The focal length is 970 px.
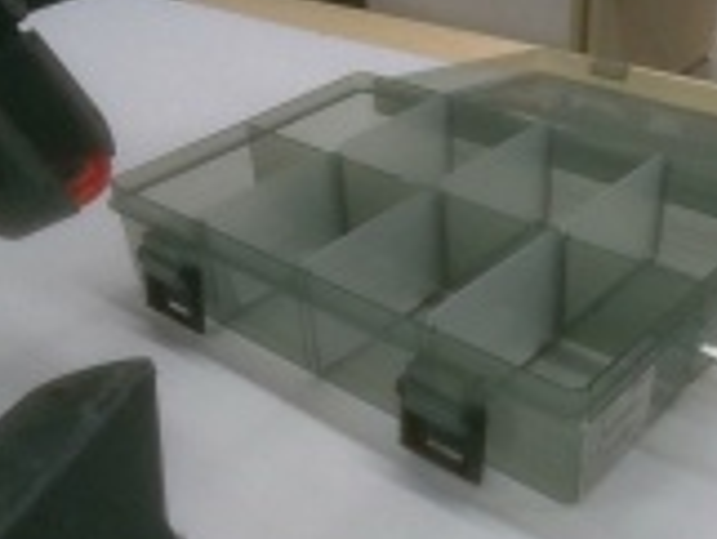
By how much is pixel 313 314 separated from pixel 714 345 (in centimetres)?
11.8

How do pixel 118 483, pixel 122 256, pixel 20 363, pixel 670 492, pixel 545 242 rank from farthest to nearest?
pixel 122 256 > pixel 20 363 > pixel 545 242 > pixel 670 492 > pixel 118 483

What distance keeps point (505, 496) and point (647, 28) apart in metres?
1.91

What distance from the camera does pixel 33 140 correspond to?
0.940 ft

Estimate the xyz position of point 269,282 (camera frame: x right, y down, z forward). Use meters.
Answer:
(-0.026, 0.005, 0.296)

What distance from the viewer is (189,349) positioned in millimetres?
327

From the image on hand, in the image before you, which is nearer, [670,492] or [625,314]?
[670,492]

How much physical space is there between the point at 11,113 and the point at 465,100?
16.9cm

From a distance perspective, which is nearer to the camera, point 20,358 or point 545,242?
point 545,242

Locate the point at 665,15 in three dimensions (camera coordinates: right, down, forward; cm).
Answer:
(64.8, -53.1, 203.3)

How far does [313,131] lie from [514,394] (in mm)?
195

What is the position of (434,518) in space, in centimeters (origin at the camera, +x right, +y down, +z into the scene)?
(2.0, 6.7, 25.3)

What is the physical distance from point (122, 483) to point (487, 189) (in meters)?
0.27

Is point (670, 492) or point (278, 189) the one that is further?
point (278, 189)

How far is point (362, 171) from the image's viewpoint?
341 mm

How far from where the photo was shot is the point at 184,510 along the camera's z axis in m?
0.26

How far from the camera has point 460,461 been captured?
254 mm

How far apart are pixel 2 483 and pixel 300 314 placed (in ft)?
0.73

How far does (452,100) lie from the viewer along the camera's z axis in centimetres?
38.3

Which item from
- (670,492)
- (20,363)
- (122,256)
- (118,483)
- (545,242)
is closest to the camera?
(118,483)

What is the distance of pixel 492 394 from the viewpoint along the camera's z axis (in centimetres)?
24.0

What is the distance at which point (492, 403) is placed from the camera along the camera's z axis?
243mm

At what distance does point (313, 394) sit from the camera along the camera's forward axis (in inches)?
11.88
